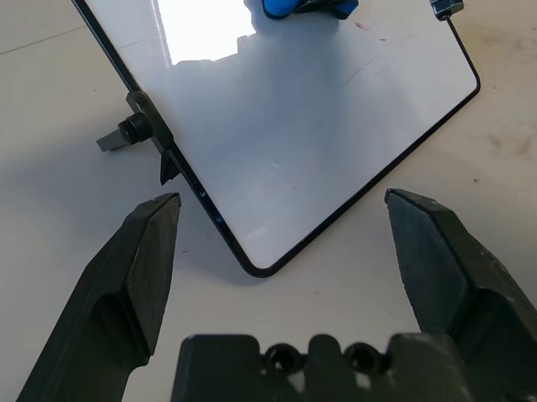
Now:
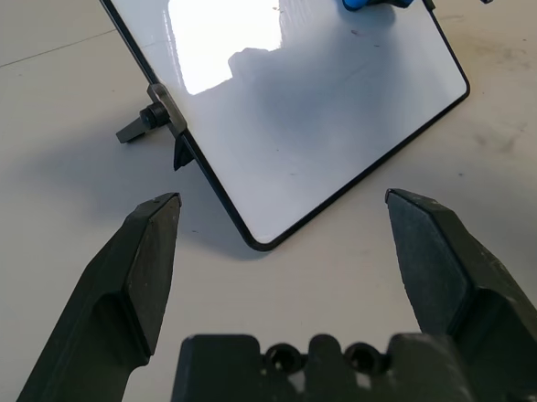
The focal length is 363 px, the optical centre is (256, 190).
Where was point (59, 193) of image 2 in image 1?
[33, 211]
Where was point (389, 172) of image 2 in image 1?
[398, 179]
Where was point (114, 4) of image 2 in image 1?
out of view
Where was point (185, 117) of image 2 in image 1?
[170, 129]
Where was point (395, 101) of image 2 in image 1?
[404, 101]
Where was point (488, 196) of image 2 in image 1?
[504, 204]
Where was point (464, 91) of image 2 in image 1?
[474, 87]
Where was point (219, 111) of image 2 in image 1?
[209, 121]
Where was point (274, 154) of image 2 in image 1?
[274, 167]
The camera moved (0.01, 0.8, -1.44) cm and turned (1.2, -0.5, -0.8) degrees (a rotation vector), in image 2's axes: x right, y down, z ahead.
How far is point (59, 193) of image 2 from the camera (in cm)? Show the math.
Same point in image 1: (33, 211)
Lens distortion: small
Without the rotation = (33, 211) rotated by (-1.2, 0.5, 0.8) degrees = (37, 215)
Shift in x = 37 - 59 = -22 px
Pixels from centre = 37 - 256 = -219 px
Depth = (focal length × move right - pixels from centre × move ahead) / shift = (363 × 0.01 - (-219) × (-1.44)) / (-22) = (3.63 - 315.36) / (-22) = -311.73 / (-22) = 14.2 cm
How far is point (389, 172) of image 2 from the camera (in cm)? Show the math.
Same point in image 1: (398, 179)
Lens distortion: small
Without the rotation = (398, 179) rotated by (-1.2, 0.5, 0.8) degrees = (402, 189)
Shift in y = 189 - 172 = 17 px
Pixels from centre = 189 - 190 = -1 px
Depth = (focal length × move down - pixels from centre × move ahead) / shift = (363 × 0.8 - (-1) × (-1.44)) / 17 = (290.4 - 1.44) / 17 = 288.96 / 17 = 17.0 cm
